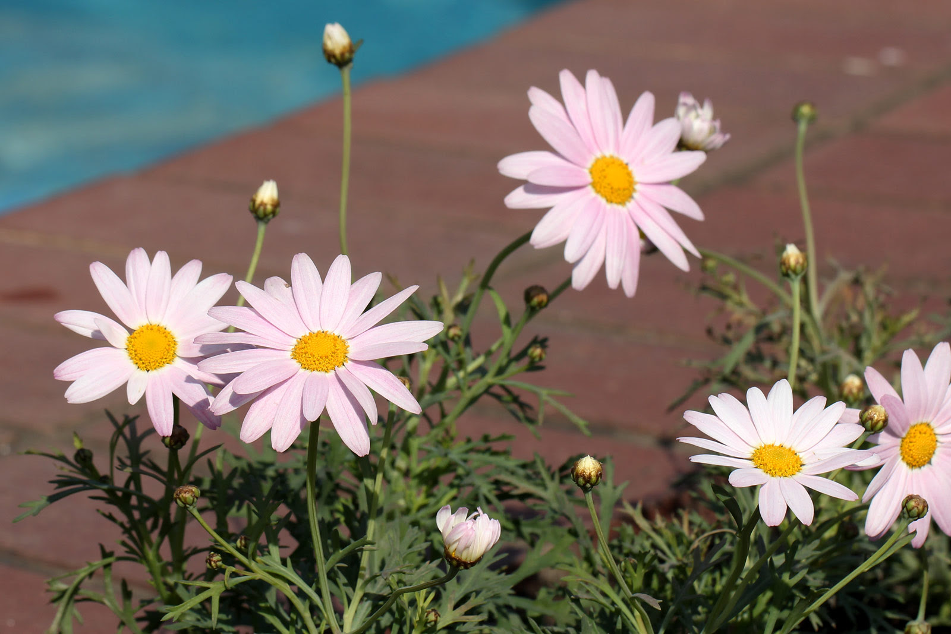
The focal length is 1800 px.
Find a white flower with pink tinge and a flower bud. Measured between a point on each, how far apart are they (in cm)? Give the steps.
White flower with pink tinge: at (314, 353), depth ≈ 36.8 cm
Flower bud: at (466, 535), depth ≈ 35.2 cm
Difference across the image ≈ 4.7 cm
Depth difference = 36.8 - 35.2 = 1.6 cm
Straight-line distance = sqrt(difference across the image^2 + depth difference^2) = sqrt(4.7^2 + 1.6^2) = 5.0 cm
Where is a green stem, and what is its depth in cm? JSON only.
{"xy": [808, 224], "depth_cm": 48.4}
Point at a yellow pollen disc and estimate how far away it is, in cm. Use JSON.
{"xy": [321, 351], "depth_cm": 36.8}
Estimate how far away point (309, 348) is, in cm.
36.9
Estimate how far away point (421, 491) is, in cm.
47.5
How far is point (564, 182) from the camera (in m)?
0.415
